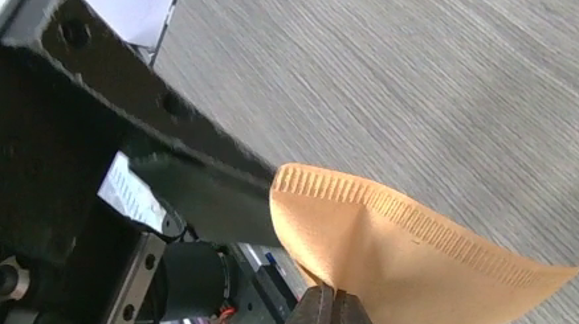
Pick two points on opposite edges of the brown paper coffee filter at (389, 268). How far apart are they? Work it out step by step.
Physical size ≈ 7.0 cm
Endpoints: (272, 218), (510, 320)
Apparent size = √((510 − 272)² + (320 − 218)²) = 259 px
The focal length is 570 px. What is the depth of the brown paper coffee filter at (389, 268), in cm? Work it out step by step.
Distance from the camera = focal length × physical size / apparent size = 570 × 7.0 / 259 = 15.4 cm
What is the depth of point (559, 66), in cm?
27.7
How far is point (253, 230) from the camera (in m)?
0.196
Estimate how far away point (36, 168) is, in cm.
15.4
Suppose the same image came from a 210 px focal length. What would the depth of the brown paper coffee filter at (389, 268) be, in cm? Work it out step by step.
Distance from the camera = focal length × physical size / apparent size = 210 × 7.0 / 259 = 5.7 cm
